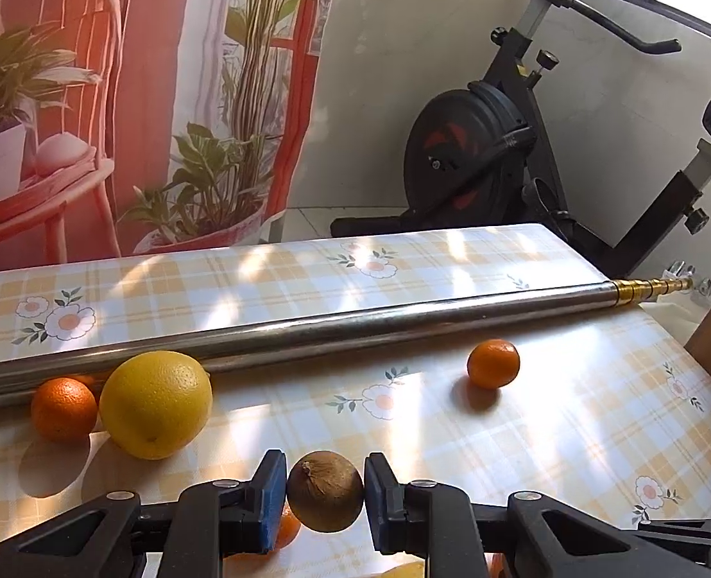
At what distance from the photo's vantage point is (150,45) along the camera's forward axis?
0.555 m

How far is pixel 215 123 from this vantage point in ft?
2.485

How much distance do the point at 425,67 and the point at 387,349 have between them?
1318 mm

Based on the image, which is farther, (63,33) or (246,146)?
(246,146)

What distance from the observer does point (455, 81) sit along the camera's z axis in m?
1.472

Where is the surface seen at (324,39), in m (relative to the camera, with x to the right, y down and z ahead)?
(-0.076, -0.710, 1.231)

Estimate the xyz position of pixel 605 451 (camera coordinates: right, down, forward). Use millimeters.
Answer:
(191, 116, 313)

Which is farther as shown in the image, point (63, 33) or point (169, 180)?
point (169, 180)

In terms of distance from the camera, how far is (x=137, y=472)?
0.222 meters

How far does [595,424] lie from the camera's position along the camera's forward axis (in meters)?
0.336

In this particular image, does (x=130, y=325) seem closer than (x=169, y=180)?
Yes

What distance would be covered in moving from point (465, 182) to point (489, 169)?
0.088 m

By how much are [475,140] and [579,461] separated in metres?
1.061

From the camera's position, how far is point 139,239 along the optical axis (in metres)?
0.729

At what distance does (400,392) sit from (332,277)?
0.440 feet

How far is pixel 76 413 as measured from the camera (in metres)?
0.210

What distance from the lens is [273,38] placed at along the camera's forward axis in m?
0.764

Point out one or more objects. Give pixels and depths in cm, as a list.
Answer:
- small brown fruit (325, 490): 12.8 cm
- long steel pole (267, 335): 29.4 cm
- exercise bike (470, 149): 122.9 cm
- plaid tablecloth (556, 428): 32.3 cm
- large yellow citrus (156, 404): 21.1 cm
